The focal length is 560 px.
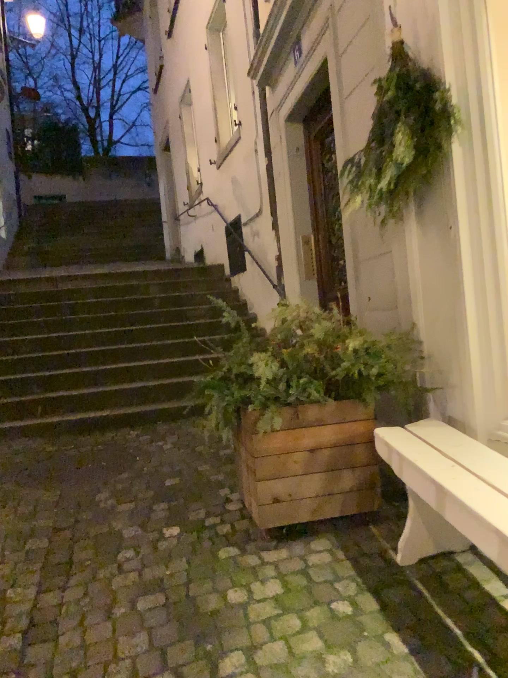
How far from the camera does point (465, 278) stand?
203 centimetres

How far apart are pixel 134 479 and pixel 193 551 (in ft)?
3.38

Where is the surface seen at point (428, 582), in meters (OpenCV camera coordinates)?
(0.59, 0.84, 1.90)

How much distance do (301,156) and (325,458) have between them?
2.58 m

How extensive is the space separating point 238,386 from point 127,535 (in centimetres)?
86

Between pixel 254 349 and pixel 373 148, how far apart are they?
0.96 meters

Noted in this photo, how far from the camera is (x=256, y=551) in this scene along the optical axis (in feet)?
7.42

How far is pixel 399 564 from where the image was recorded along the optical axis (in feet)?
6.73

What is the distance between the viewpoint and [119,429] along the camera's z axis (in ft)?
14.5

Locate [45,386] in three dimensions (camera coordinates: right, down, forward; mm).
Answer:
(-1836, 486, 4977)

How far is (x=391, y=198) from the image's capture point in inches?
85.6

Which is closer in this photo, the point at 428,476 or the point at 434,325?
the point at 428,476

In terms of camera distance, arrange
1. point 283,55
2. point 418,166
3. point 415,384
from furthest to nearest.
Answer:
point 283,55, point 415,384, point 418,166

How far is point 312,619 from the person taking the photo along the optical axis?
1796mm

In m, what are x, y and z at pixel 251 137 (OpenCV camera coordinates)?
(-0.01, -1.71, 4.96)

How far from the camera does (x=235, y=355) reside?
2.45m

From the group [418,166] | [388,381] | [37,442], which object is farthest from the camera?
[37,442]

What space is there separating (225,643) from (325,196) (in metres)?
2.84

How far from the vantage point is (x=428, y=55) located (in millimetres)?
2062

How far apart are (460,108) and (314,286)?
2.13 meters

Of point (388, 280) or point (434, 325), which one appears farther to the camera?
point (388, 280)

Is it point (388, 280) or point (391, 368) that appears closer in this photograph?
point (391, 368)

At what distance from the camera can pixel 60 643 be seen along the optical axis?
1858mm
